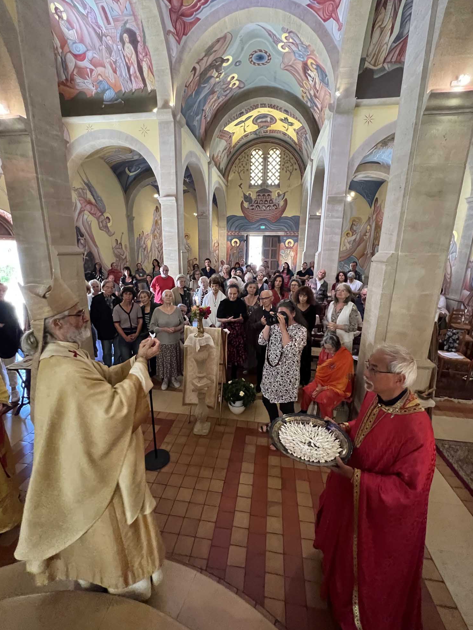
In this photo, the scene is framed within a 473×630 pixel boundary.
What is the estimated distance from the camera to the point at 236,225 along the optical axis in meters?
19.9

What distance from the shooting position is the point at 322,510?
2138mm

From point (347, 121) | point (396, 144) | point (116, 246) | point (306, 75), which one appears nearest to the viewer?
point (396, 144)

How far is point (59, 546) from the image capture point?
1.47m

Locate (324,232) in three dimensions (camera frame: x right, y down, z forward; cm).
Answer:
(281, -264, 888)

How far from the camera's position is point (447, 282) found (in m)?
8.97

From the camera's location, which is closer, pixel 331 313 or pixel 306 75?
pixel 331 313

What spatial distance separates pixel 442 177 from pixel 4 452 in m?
5.28

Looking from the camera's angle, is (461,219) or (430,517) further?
(461,219)

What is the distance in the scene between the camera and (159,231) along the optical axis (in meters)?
18.6

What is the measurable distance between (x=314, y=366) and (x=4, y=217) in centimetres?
1003

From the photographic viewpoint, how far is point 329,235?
8.89 m

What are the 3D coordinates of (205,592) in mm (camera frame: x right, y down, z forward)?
(-227, 2017, 2025)

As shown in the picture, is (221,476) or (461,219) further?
(461,219)

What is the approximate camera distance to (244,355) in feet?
17.0

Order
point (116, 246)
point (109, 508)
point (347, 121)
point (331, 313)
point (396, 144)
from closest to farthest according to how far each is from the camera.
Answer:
point (109, 508) → point (396, 144) → point (331, 313) → point (347, 121) → point (116, 246)

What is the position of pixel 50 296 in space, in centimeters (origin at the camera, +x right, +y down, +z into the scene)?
(-107, -11, 160)

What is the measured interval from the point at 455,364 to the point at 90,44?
42.1ft

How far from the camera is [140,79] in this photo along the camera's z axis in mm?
8816

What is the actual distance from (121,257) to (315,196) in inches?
407

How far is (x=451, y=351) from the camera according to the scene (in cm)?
590

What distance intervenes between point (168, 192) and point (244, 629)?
9.59m

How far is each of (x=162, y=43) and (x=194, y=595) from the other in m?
11.0
